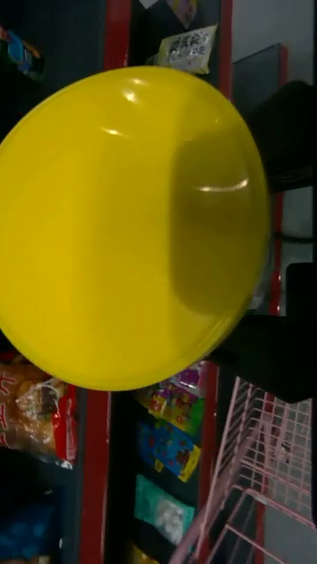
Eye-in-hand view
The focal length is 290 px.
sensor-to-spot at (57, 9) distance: 55 cm.
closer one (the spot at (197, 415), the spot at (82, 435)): The spot at (82, 435).
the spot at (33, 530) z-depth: 49 cm.
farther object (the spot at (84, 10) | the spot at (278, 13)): The spot at (278, 13).
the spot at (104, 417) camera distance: 49 cm.
